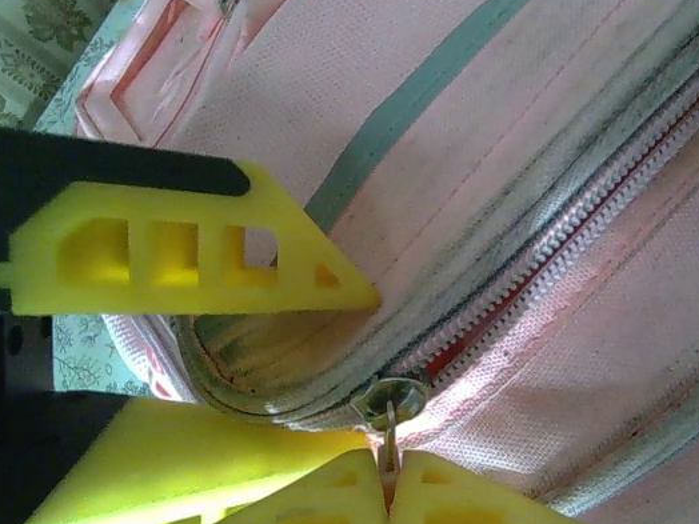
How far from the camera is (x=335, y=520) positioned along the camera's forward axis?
0.069 meters

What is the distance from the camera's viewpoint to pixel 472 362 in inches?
3.74

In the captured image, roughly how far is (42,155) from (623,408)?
0.345 feet

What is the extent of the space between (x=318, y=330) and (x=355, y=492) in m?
0.039

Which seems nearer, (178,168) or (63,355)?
(178,168)

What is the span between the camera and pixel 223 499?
92 millimetres

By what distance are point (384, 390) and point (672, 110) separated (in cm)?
7.2

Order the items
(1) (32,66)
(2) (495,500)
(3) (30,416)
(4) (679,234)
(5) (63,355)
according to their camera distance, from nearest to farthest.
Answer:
1. (2) (495,500)
2. (4) (679,234)
3. (3) (30,416)
4. (5) (63,355)
5. (1) (32,66)

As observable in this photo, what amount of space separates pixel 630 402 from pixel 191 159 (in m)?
0.089

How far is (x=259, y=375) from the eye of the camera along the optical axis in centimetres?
10.7

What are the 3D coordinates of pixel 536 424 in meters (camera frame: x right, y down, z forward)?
(0.036, 0.032, 0.098)

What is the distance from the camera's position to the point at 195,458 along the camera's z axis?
0.104 m

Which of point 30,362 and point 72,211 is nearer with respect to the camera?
point 72,211

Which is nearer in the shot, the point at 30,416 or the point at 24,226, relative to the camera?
the point at 24,226

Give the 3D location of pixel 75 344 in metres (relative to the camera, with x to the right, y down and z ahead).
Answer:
(-0.188, 0.057, 0.365)

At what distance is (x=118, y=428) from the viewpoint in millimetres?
117

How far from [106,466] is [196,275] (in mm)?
44

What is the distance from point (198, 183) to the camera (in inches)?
3.31

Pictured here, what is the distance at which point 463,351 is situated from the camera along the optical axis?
0.094 metres

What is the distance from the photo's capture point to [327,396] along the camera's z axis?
9.9 centimetres

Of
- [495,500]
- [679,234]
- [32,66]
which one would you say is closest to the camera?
[495,500]

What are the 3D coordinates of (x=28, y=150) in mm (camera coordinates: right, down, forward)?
(-44, -15, 75)

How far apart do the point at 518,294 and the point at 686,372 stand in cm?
3.5
